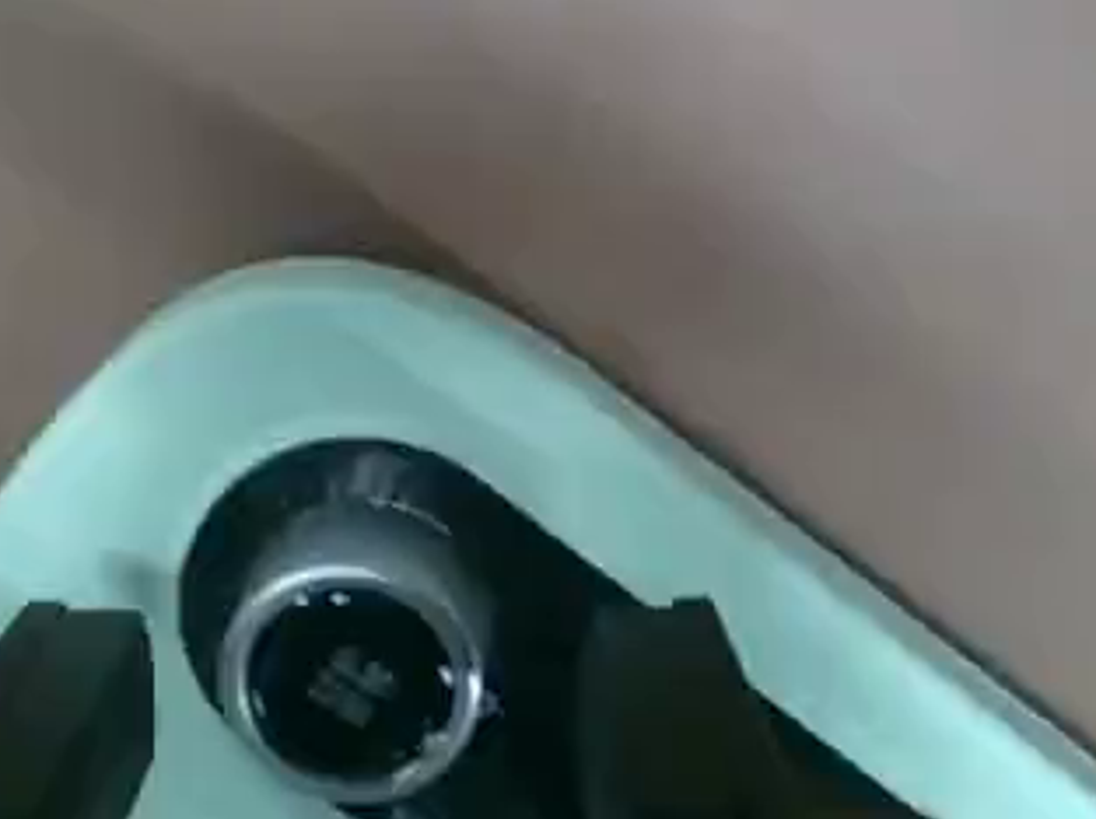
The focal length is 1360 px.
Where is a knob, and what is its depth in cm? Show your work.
Location: (351, 666)
Opposite edges: (313, 793), (408, 508)
Span in pixels = √((408 − 313)² + (793 − 508)²) = 300 px
True span ≈ 3.7 cm
Depth = focal length × true span / span in pixels = 1360 × 3.7 / 300 = 16.8 cm
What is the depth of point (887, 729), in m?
0.186
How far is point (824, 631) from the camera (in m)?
0.184
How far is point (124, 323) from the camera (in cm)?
23.8
